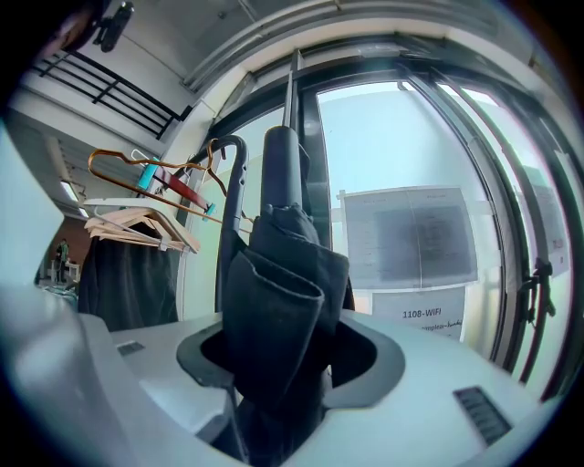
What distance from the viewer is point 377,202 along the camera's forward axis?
1.276 feet

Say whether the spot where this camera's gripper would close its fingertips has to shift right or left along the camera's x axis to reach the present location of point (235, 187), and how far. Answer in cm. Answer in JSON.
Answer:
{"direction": "left", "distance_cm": 7.6}

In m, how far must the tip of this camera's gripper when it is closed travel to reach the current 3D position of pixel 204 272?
0.802

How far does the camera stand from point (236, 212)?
178 millimetres

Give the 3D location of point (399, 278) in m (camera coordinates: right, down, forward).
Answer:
(0.296, 0.118, 0.318)

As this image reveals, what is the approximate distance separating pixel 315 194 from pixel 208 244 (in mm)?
670

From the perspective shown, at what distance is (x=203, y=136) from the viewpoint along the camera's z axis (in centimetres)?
101.5

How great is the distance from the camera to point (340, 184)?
0.456 metres

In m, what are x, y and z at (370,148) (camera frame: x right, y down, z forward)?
(0.300, -0.337, 0.433)

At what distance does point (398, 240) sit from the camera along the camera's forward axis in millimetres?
340

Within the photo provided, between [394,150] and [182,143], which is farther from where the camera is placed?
[182,143]

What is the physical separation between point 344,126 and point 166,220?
2.684 ft

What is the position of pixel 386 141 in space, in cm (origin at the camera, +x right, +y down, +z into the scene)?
(36.3, -36.5, 41.0)

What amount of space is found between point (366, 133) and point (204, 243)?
40.09 inches

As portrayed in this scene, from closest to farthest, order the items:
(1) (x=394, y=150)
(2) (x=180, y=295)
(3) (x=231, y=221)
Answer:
(3) (x=231, y=221) < (1) (x=394, y=150) < (2) (x=180, y=295)

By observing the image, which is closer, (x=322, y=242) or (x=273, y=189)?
(x=273, y=189)

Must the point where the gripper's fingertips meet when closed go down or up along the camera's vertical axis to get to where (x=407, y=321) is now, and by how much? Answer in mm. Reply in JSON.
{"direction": "down", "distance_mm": 183}

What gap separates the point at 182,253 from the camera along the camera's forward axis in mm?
449

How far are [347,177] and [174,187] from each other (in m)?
0.515

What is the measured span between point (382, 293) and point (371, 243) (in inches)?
5.70

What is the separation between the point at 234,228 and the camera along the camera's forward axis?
0.170 metres

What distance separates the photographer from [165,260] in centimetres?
57.7

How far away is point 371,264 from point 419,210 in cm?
22.6

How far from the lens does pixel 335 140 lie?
1.664 ft

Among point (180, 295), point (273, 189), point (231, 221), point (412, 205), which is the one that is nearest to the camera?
point (273, 189)

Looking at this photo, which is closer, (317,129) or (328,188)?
(328,188)

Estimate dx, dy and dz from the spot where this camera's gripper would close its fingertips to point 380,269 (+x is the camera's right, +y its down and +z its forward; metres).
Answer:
(0.255, 0.042, 0.240)
